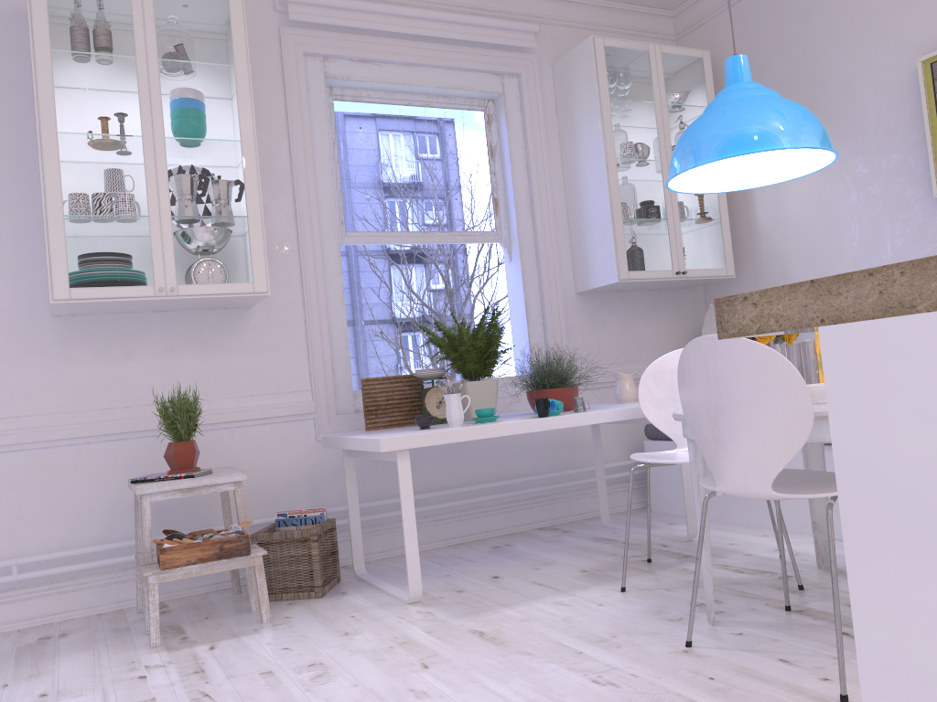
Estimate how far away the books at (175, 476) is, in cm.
311.0
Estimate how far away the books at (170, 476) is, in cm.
311.1
